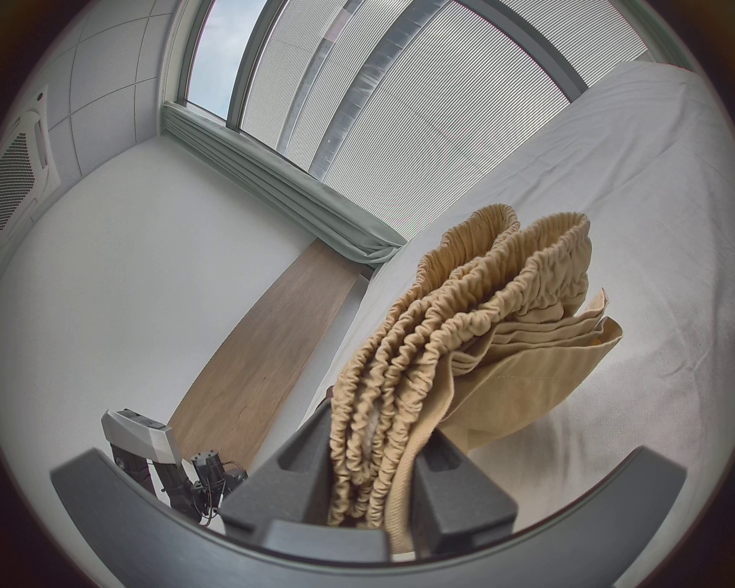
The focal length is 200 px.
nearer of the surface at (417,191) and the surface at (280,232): surface at (417,191)
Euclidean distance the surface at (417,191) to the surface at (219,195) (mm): 1348
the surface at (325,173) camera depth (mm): 1140
